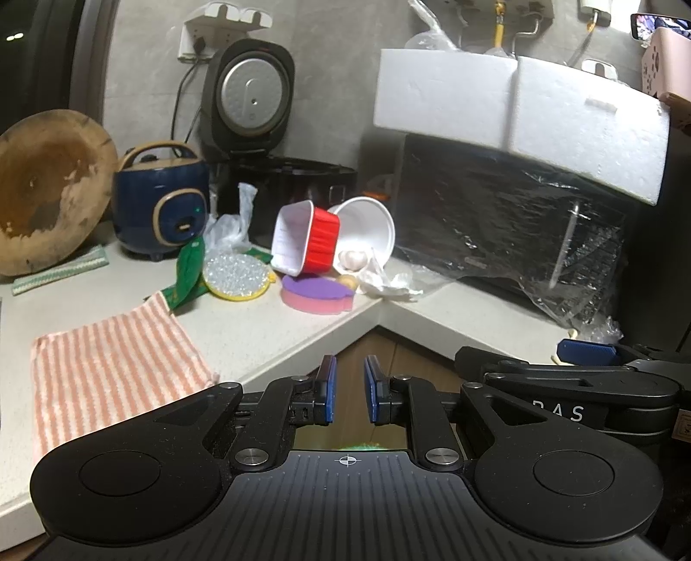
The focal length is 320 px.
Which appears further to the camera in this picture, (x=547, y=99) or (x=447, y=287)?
(x=447, y=287)

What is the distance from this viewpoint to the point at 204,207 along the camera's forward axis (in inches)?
22.19

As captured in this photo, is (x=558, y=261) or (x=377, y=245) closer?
(x=558, y=261)

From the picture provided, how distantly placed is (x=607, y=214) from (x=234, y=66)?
839mm

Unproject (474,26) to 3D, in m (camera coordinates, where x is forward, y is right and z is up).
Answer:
(0.639, 0.351, 0.735)

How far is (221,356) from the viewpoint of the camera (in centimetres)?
35.4

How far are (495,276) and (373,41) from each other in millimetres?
672

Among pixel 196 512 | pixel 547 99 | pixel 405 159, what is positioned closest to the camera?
pixel 196 512

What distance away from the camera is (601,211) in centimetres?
39.4

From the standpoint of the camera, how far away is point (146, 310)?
391 millimetres

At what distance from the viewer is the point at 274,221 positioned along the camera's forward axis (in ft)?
2.025

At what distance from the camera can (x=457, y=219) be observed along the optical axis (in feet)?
1.873

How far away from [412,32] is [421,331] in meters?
0.887

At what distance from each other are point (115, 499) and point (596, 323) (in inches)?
25.55

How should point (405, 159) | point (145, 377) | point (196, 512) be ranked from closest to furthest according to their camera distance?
point (196, 512) < point (145, 377) < point (405, 159)

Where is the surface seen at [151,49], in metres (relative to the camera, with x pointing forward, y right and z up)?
(0.497, -0.474, 0.562)

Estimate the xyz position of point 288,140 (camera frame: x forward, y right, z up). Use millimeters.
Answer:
(914, -193, 448)

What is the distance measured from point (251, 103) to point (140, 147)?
34.0 centimetres

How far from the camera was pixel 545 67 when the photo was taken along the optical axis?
0.339 meters

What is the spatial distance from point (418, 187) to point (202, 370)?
19.63 inches

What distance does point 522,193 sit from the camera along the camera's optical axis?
1.521 ft

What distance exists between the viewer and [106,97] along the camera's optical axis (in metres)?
0.471
